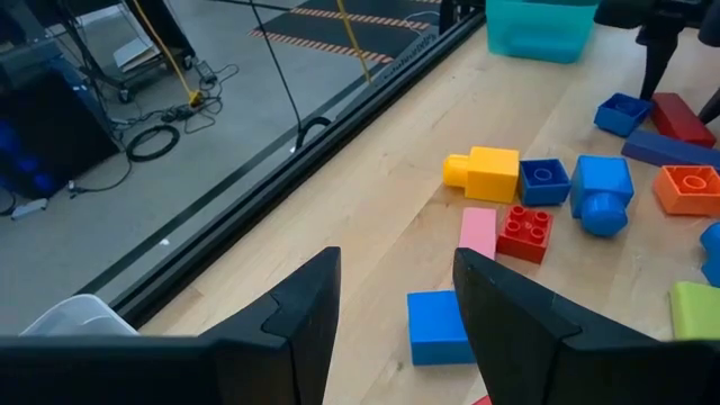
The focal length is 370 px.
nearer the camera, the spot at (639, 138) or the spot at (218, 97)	The spot at (639, 138).
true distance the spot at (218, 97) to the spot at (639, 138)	2.404 m.
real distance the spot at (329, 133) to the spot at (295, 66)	2.323 m.
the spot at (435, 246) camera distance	0.274 m.
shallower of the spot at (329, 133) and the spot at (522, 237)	The spot at (522, 237).
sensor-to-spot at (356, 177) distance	0.341 m.
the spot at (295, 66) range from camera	2.476 m.
